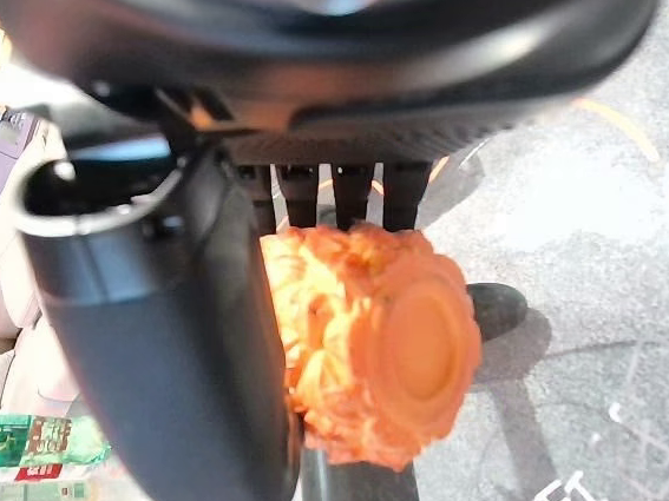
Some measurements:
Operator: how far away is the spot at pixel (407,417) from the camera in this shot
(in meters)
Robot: Roughly 0.098 meters.
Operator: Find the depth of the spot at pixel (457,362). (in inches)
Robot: I'd say 4.5 inches.
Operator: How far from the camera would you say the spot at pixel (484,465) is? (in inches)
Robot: I'd say 6.8 inches.
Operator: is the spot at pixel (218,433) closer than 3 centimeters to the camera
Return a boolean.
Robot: False
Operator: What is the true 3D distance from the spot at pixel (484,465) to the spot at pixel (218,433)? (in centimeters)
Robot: 15.7 centimeters or so.
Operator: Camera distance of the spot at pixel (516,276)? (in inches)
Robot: Approximately 7.4 inches.
